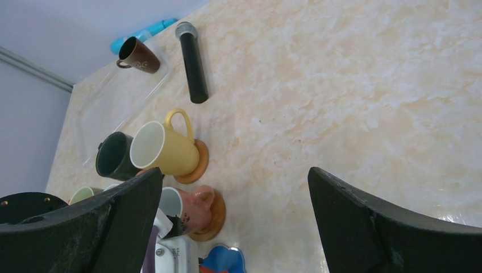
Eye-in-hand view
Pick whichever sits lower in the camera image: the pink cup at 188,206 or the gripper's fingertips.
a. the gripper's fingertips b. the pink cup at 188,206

b. the pink cup at 188,206

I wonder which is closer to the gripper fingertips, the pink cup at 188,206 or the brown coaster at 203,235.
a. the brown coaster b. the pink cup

b. the pink cup

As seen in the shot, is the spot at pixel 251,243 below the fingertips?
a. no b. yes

b. yes

